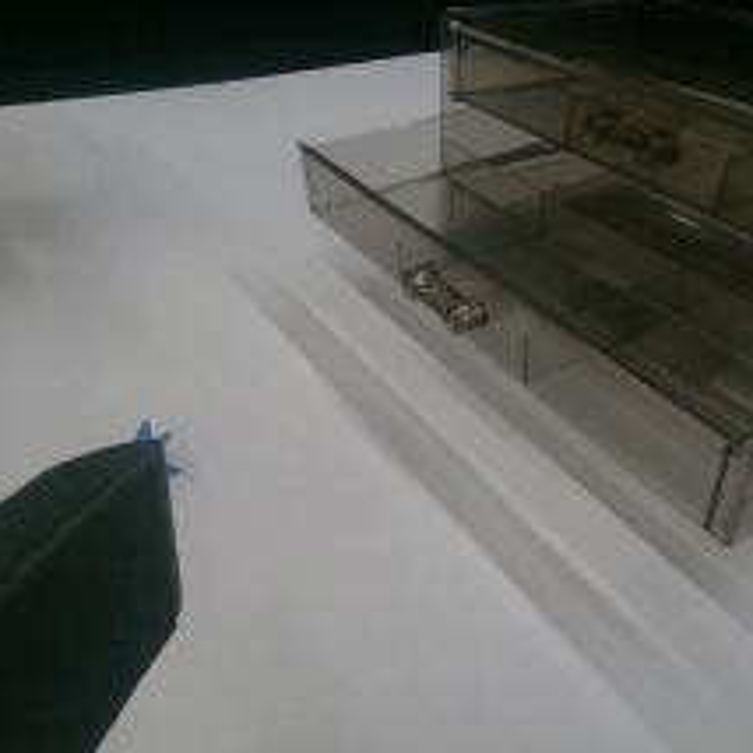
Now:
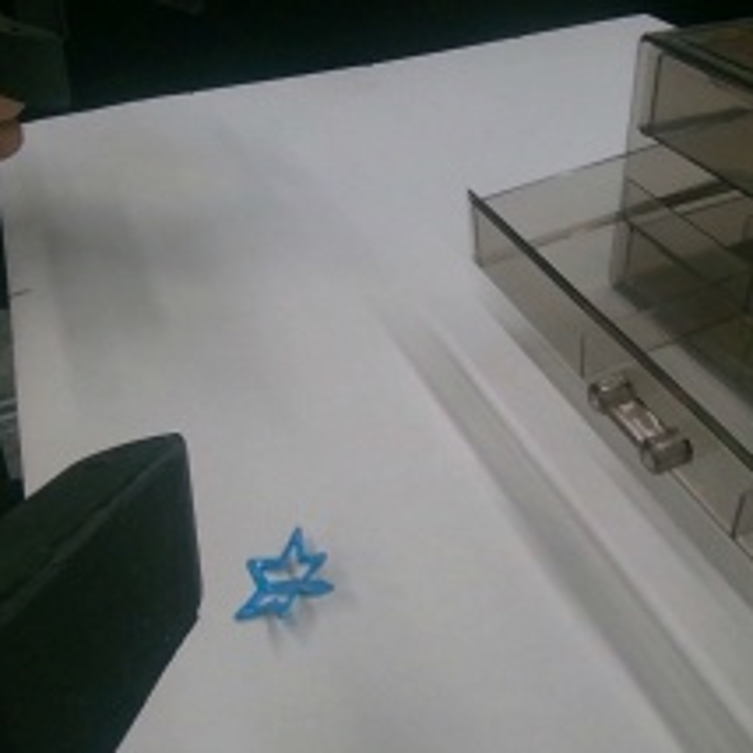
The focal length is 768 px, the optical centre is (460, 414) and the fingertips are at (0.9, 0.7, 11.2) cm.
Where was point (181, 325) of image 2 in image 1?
[39, 285]
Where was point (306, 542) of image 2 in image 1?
[154, 431]
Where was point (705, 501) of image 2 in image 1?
[499, 357]
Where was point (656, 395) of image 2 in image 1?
[458, 274]
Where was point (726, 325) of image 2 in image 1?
[527, 246]
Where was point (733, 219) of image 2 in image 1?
[546, 177]
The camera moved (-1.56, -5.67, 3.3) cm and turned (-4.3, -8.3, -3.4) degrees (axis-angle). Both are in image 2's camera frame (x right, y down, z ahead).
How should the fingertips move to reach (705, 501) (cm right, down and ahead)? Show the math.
In image 1: (499, 357)
Lens distortion: small
Corrected for the turn = (499, 357) rotated by (4.3, 8.3, 3.4) degrees = (618, 303)
Disparity in y = 303 - 501 = -198 px
Pixels from centre = 303 - 414 = -111 px
Depth = (focal length * move down - pixels from centre * move ahead) / disparity = (768 * (-5.67) - (-111) * 3.3) / (-198) = (-4354.56 - (-366.3)) / (-198) = -3988.26 / (-198) = 20.1 cm
Right of the camera = (x - centre x) * depth / focal length = (705 - 460) * 20.1 / 768 = 6.4 cm
Down from the camera = (y - centre y) * depth / focal length = (501 - 414) * 20.1 / 768 = 2.3 cm
From the fingertips = (right, down, depth) - fingertips = (6.4, 2.3, 20.1) - (0.9, 0.7, 11.2) = (5.5, 1.6, 8.9) cm
Between the fingers? no
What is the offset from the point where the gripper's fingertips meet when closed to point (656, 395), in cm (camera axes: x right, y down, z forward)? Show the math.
In image 1: (458, 274)
Lens distortion: small
Corrected for the turn = (458, 274) rotated by (4.3, 8.3, 3.4) degrees = (581, 215)
Disparity in y = 215 - 395 = -180 px
Pixels from centre = 215 - 414 = -199 px
Depth = (focal length * move down - pixels from centre * move ahead) / disparity = (768 * (-5.67) - (-199) * 3.3) / (-180) = (-4354.56 - (-656.7)) / (-180) = -3697.86 / (-180) = 20.5 cm
Right of the camera = (x - centre x) * depth / focal length = (656 - 460) * 20.5 / 768 = 5.2 cm
Down from the camera = (y - centre y) * depth / focal length = (395 - 414) * 20.5 / 768 = -0.5 cm
From the fingertips = (right, down, depth) - fingertips = (5.2, -0.5, 20.5) - (0.9, 0.7, 11.2) = (4.3, -1.2, 9.3) cm
Between the fingers? no
